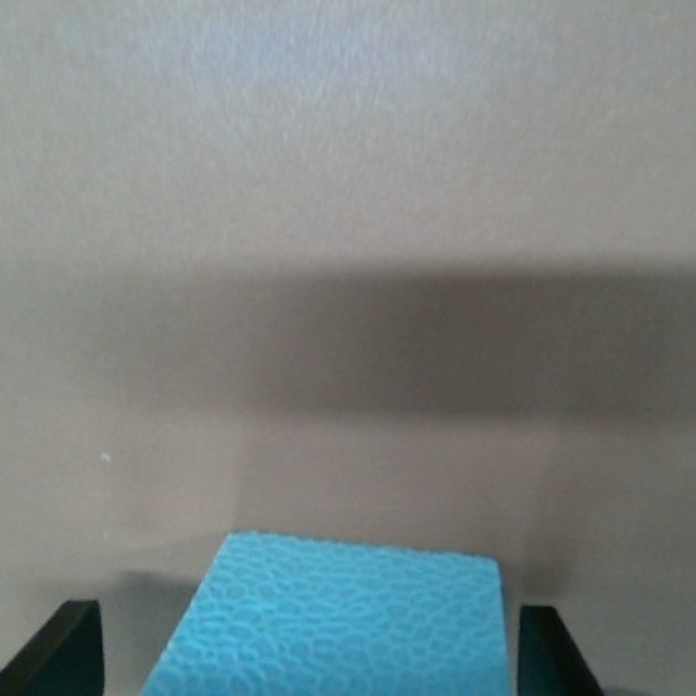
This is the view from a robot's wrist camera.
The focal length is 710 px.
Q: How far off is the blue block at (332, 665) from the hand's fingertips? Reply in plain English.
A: The gap between the jaw tips and the blue block at (332, 665) is about 4.3cm.
